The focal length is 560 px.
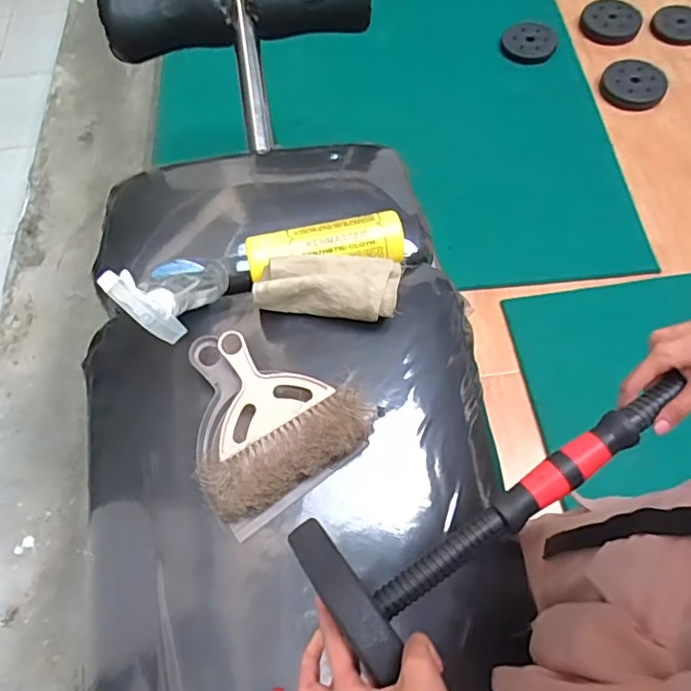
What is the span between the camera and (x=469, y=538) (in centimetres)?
44.3

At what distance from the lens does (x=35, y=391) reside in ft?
4.212

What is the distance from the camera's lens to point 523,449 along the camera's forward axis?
1228mm

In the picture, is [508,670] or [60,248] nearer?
[508,670]

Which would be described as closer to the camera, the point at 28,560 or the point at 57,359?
the point at 28,560

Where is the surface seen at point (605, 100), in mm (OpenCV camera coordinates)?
(755, -710, 1636)

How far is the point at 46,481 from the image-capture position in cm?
119.3

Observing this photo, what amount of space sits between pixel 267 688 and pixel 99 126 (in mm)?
1619

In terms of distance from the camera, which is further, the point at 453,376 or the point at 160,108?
the point at 160,108

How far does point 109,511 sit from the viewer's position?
0.587 m

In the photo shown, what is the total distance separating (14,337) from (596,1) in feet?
6.511

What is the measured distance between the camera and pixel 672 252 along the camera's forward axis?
4.976ft

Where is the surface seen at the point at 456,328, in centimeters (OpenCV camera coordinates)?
(13.3, -2.0, 67.5)

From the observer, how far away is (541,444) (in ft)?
4.086

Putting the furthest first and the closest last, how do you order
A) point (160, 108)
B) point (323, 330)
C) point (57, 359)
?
point (160, 108)
point (57, 359)
point (323, 330)

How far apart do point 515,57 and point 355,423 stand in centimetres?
165.4

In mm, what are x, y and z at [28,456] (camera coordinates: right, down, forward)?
(-686, 241, 1219)

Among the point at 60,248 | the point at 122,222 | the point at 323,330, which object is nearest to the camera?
the point at 323,330

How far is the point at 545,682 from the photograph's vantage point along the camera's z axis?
39.2 cm

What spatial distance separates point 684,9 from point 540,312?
3.741ft

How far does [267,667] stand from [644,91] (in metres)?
1.746

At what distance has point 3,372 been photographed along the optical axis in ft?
4.292

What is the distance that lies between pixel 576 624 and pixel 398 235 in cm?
45.3
